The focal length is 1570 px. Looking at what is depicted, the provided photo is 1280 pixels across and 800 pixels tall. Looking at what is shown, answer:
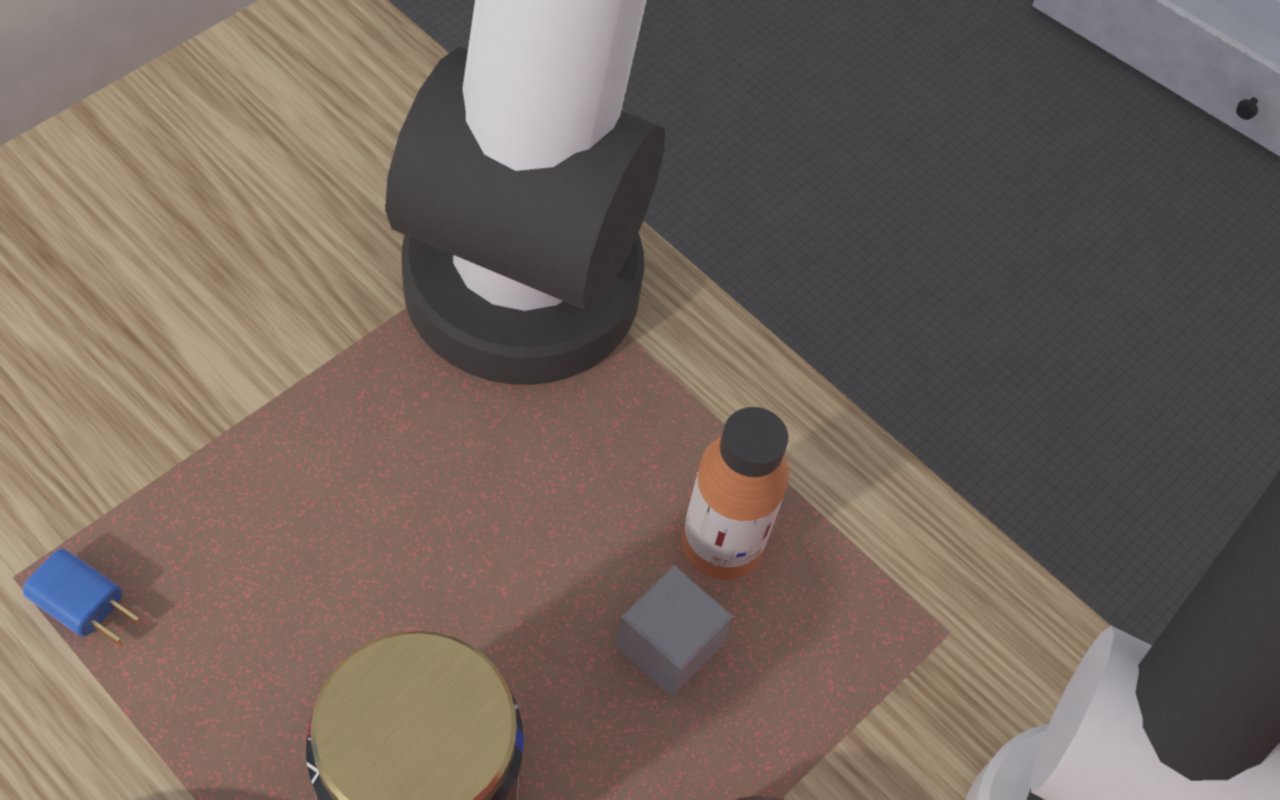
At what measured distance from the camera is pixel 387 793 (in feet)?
2.018

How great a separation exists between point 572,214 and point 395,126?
0.231 meters

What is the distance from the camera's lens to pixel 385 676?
2.099 feet

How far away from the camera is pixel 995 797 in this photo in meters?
0.714

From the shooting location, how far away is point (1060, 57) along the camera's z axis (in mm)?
2145

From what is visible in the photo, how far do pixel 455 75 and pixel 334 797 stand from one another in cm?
34.8

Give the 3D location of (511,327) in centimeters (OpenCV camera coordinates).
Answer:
(-6.7, -3.8, 82.2)

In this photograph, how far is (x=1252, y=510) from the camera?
550 mm

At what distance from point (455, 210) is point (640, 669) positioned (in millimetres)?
241

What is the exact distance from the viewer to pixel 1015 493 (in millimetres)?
1779

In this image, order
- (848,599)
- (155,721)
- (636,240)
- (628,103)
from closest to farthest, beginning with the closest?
(155,721) < (848,599) < (636,240) < (628,103)

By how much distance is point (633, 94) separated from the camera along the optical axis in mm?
2038

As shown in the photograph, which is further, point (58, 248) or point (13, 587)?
point (58, 248)

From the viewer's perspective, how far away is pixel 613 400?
0.846 meters

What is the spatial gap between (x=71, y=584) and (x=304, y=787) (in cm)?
14.9

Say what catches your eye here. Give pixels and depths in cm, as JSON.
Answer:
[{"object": "cube", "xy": [673, 630], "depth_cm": 73.8}]

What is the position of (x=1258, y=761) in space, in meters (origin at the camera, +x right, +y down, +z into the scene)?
(0.233, 0.136, 0.591)

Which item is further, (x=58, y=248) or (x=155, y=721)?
(x=58, y=248)
